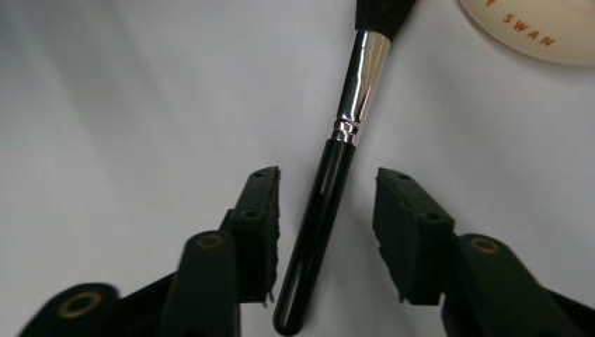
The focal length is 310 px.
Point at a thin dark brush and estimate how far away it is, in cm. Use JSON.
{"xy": [380, 14], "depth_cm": 12.0}
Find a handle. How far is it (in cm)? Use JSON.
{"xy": [309, 249], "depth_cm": 11.3}
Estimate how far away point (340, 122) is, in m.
0.12
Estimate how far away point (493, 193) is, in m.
0.12
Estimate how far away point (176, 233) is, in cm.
13.0
